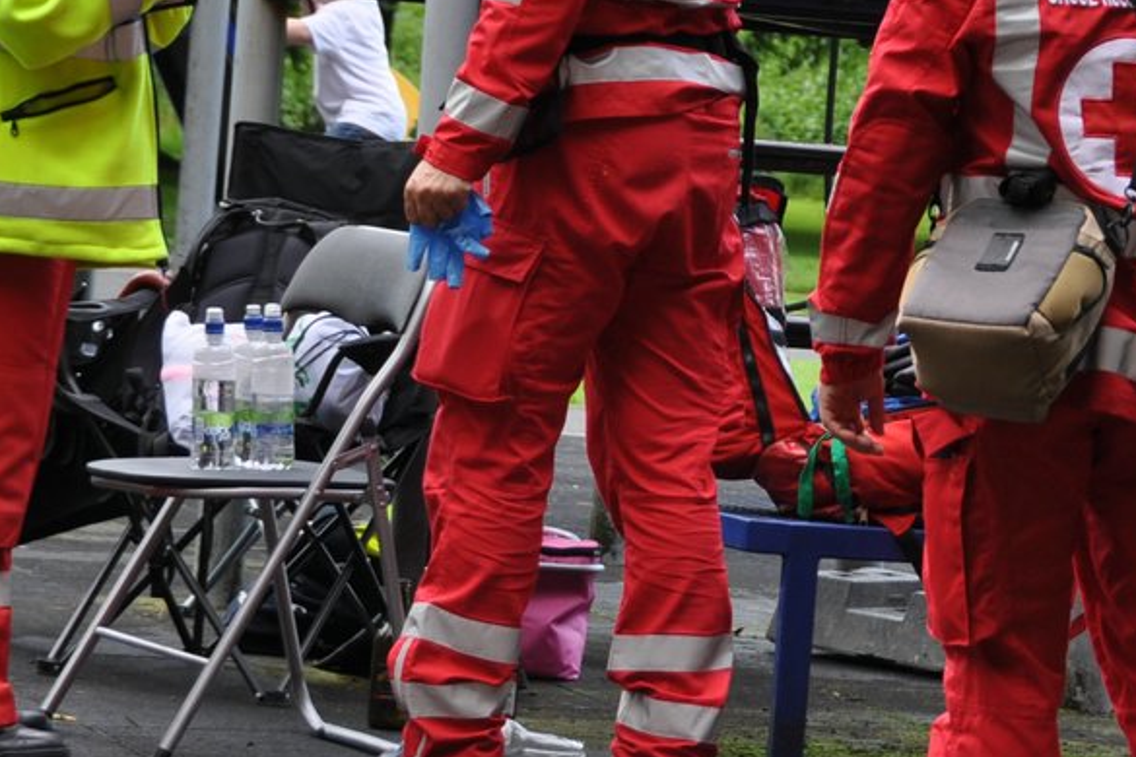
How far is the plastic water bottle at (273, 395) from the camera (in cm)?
1472.7
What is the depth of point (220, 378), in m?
14.797
